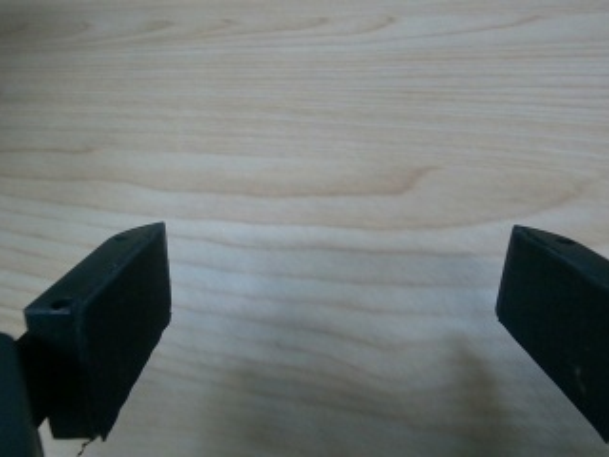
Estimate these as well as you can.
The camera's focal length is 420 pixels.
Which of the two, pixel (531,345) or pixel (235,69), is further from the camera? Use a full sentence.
For pixel (531,345) versus pixel (235,69), the deeper object is pixel (235,69).
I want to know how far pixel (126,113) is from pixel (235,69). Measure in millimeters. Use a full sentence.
The 3D distance between pixel (126,113) and pixel (235,69) comes to 53 millimetres.
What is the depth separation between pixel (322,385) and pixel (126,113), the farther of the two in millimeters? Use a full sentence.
Depth-wise, pixel (126,113) exceeds pixel (322,385) by 71 millimetres.
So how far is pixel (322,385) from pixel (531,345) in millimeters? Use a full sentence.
The distance separating pixel (322,385) and pixel (531,345) is roughly 52 millimetres.
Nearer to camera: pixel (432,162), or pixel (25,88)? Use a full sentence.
Of the two, pixel (432,162) and pixel (25,88), the one nearest the camera is pixel (432,162).
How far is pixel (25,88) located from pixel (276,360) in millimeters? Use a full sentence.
The distance separating pixel (25,88) and pixel (276,360) is roughly 189 millimetres.
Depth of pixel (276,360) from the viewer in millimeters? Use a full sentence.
The camera is separated from pixel (276,360) by 115 millimetres.
